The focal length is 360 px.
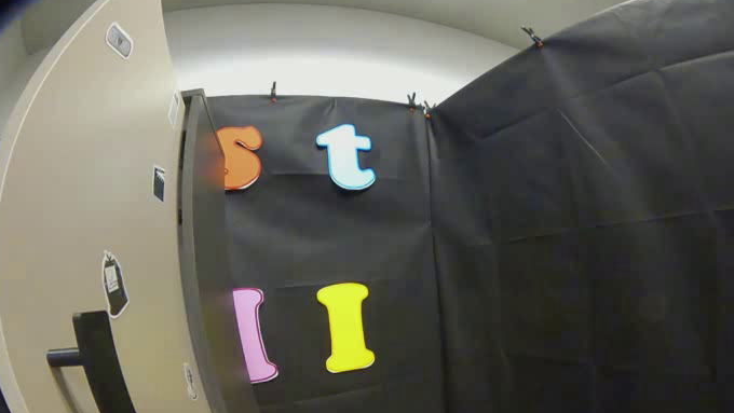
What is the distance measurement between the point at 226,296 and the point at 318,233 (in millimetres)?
517

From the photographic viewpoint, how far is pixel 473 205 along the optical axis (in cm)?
99.8

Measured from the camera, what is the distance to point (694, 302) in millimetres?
367

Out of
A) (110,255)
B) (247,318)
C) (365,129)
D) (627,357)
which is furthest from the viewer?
(365,129)

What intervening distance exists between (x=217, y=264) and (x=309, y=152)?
679mm

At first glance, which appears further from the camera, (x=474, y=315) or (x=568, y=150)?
(x=474, y=315)

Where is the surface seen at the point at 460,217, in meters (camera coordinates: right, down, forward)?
(0.289, 0.033, 1.050)

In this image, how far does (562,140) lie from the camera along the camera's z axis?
692 mm

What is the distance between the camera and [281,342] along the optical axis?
919 millimetres

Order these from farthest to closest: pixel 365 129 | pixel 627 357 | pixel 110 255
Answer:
pixel 365 129 → pixel 627 357 → pixel 110 255

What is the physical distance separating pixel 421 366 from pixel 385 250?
45.5 centimetres

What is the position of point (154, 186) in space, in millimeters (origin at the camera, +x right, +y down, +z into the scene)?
(-227, -38, 323)

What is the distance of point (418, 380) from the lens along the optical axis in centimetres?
99.2

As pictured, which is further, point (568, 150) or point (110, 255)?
point (568, 150)

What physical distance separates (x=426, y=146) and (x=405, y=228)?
0.391m

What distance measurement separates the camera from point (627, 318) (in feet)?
1.593

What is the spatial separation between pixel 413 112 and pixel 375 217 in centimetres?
54.8

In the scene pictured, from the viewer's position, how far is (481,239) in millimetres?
941

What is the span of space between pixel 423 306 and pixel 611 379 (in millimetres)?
679

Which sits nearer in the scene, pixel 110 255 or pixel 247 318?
pixel 110 255

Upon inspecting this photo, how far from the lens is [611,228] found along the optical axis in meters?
0.557

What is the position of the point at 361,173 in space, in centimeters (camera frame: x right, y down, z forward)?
(-2.1, -13.0, 117.1)

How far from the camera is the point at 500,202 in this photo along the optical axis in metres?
0.884
